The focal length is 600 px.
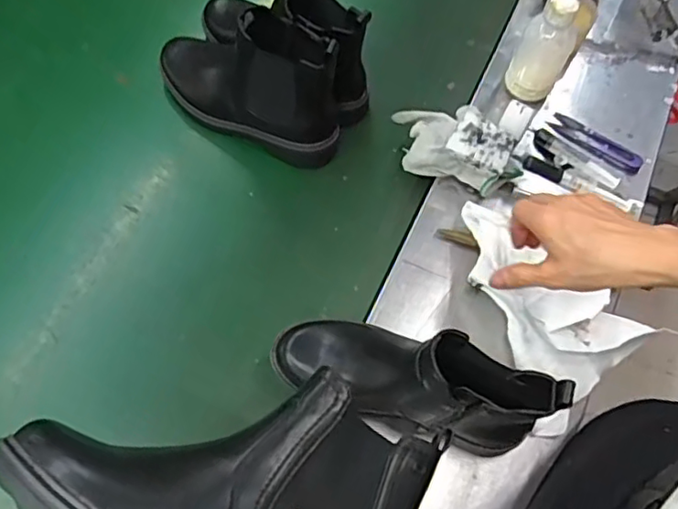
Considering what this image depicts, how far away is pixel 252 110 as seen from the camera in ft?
2.342

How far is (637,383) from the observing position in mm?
1501

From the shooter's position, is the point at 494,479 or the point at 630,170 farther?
the point at 630,170

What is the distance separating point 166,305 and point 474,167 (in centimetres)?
37.5

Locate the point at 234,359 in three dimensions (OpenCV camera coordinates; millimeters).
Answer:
(-110, 111, 636)

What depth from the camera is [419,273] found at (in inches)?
25.76

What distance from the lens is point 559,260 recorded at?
0.470 meters

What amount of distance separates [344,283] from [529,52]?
1.147 ft

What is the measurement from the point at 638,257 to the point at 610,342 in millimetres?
194

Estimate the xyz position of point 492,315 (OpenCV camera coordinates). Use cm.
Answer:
(16.1, 6.4, 63.1)

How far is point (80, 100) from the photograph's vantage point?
2.534 feet

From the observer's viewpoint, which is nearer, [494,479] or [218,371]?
[494,479]

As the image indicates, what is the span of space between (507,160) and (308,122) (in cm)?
22.9

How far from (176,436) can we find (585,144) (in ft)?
1.897

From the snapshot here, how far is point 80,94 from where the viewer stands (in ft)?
2.542

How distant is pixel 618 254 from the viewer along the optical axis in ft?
1.434

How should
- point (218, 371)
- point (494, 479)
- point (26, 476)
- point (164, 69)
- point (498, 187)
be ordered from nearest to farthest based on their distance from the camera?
point (26, 476) → point (494, 479) → point (218, 371) → point (498, 187) → point (164, 69)

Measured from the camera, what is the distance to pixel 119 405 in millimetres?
616

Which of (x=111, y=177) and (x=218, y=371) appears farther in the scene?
(x=111, y=177)

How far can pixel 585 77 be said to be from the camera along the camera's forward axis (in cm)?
80.1

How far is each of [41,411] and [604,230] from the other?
55.0 cm

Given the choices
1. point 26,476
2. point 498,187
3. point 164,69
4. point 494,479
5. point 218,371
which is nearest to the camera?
point 26,476

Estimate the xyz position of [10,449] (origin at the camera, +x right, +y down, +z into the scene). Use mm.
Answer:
(-176, 104, 322)
